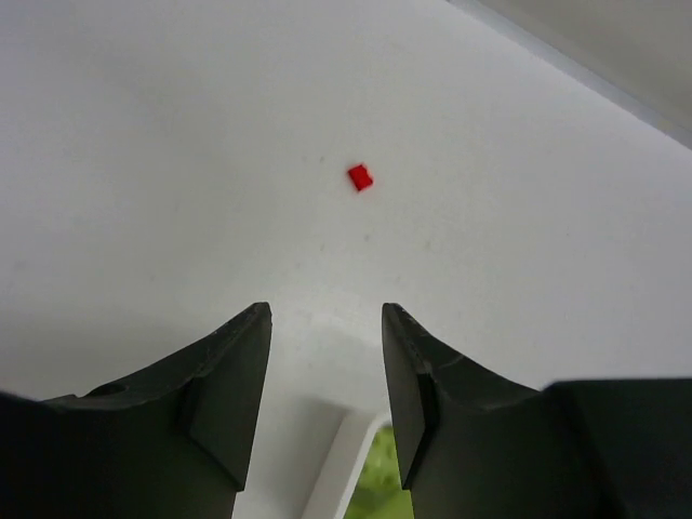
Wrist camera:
**Question:** left shift needed to align gripper with the red lego located at (360, 177)? Yes or no?
**Answer:** No

**Question:** how much further forward from the jaw tips to the red lego located at (360, 177)
**Answer:** 135mm forward.

